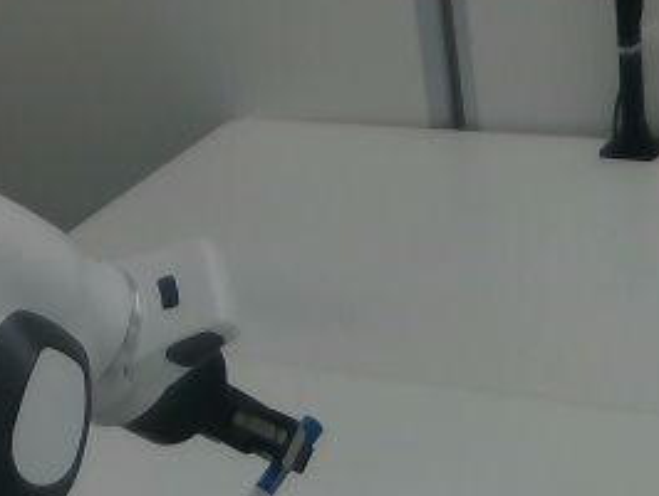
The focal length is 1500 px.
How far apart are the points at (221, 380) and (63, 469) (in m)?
0.165
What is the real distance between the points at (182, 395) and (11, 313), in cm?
14.9
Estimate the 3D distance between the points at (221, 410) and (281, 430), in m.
0.039
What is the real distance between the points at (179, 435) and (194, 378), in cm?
4.0
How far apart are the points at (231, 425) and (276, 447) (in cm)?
3.1
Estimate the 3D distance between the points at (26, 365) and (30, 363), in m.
0.003
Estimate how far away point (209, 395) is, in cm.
91.1
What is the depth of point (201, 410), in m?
0.911
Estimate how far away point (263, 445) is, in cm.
94.8
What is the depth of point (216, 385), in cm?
91.5
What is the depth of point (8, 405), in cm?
74.6
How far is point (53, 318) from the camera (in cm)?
79.1
